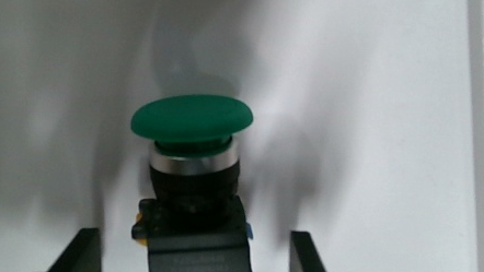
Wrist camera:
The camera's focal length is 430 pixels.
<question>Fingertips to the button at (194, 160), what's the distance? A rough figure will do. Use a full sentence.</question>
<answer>The separation between the fingertips and the button at (194, 160) measures 2 inches.</answer>
